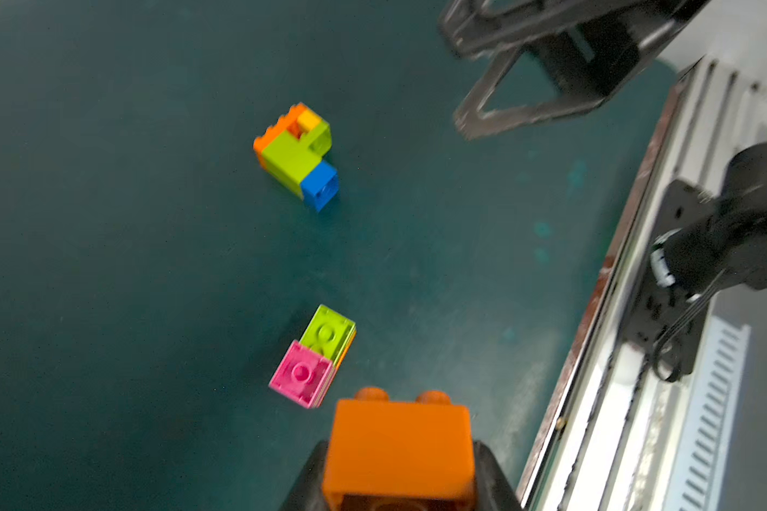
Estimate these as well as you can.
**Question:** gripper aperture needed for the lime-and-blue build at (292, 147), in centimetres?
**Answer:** 8.3 cm

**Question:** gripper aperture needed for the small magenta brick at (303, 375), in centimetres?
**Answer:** 3.9 cm

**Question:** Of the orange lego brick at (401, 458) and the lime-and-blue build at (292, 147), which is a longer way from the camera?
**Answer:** the lime-and-blue build

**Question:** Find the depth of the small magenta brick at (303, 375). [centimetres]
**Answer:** 26.1 cm

